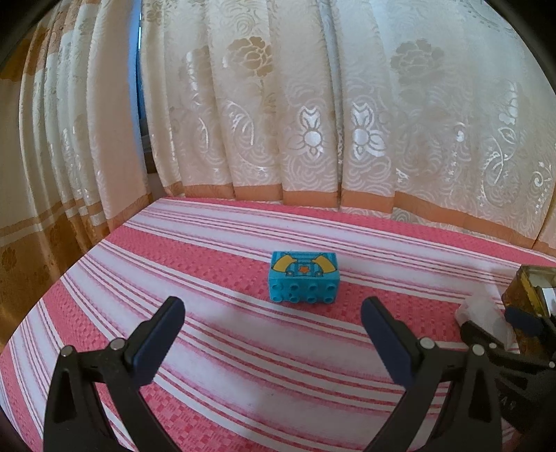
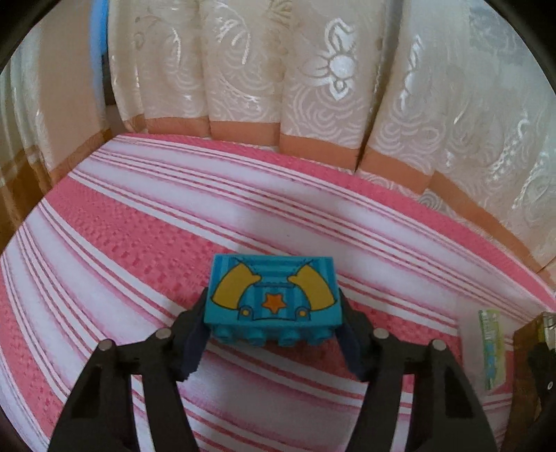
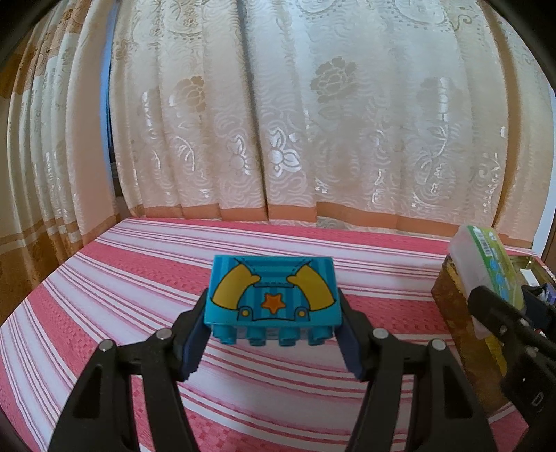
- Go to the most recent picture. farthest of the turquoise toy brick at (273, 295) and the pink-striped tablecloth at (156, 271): The pink-striped tablecloth.
